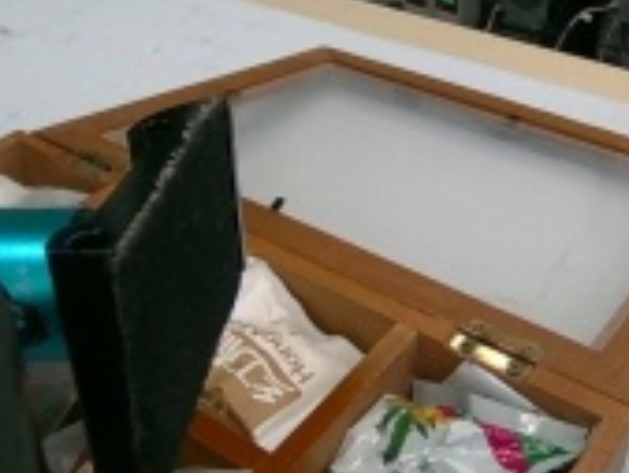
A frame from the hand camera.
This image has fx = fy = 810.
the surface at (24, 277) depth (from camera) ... 3.4 in
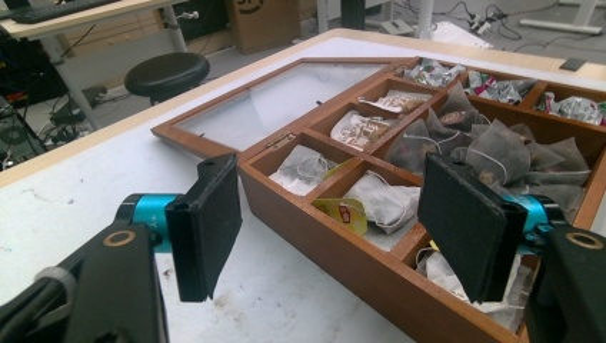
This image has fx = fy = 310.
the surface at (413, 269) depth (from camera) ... 6.4 in
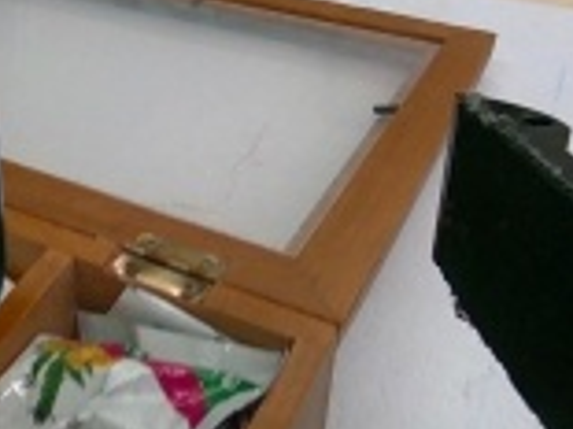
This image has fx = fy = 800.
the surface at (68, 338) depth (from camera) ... 7.4 in
